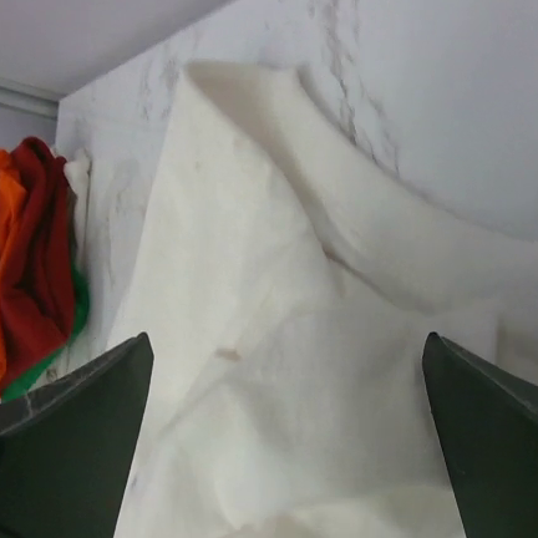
Projected onto the approach axis, the distance from the fingertips to the white cloth seen at (x=293, y=284) comes to 5 cm.
